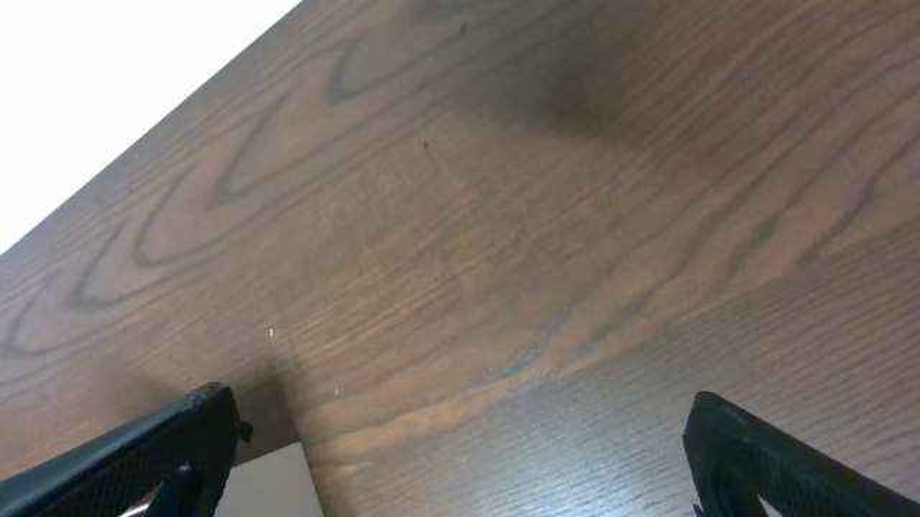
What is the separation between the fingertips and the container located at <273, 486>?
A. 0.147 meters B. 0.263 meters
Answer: B
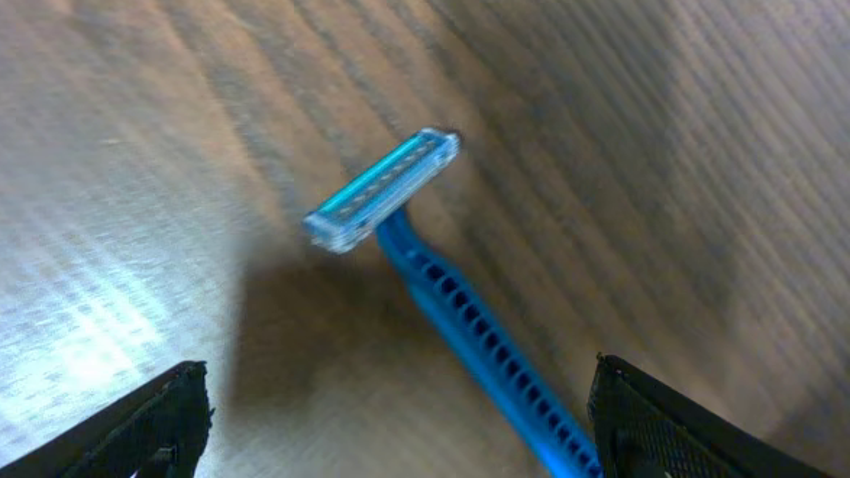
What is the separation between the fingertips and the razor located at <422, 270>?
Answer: 0.030 meters
